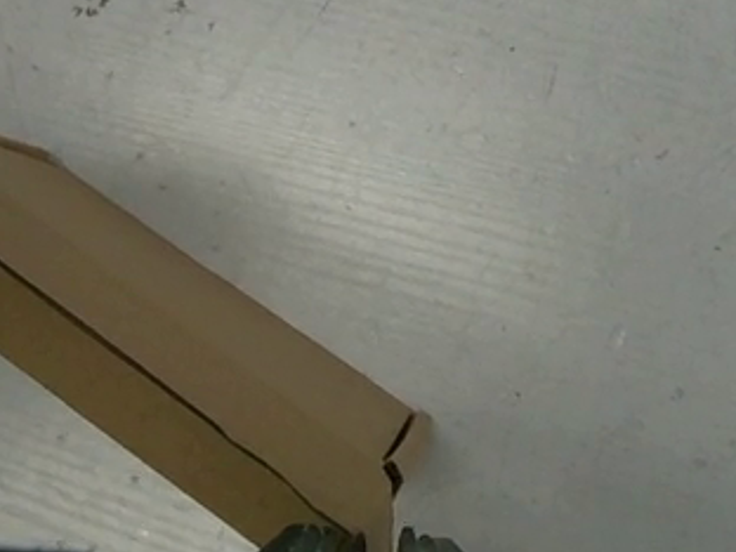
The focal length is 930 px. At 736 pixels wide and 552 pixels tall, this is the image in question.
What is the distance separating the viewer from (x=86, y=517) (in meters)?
0.253

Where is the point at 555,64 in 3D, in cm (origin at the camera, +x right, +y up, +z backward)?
(5.1, 5.8, -25.0)

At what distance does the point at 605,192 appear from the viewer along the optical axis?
247mm

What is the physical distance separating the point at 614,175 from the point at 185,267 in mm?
117

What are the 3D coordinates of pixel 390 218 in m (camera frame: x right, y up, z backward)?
(0.006, 0.016, -0.251)

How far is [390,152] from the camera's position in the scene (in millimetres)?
252

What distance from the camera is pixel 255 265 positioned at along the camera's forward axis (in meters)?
0.254

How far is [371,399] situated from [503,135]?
79 mm

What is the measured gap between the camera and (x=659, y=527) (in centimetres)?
24.1

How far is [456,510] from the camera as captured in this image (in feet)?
0.803

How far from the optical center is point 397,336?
0.249 meters

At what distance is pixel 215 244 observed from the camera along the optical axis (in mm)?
255

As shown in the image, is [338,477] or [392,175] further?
[392,175]

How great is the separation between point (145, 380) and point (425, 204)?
0.102 meters

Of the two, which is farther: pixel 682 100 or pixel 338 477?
pixel 682 100

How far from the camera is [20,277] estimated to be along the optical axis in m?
0.172

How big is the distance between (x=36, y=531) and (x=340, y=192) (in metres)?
0.122

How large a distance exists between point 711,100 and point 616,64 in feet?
0.088

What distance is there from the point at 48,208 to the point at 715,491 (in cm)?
17.5

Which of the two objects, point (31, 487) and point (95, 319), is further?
point (31, 487)

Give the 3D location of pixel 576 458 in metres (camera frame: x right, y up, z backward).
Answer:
(0.053, -0.046, -0.243)
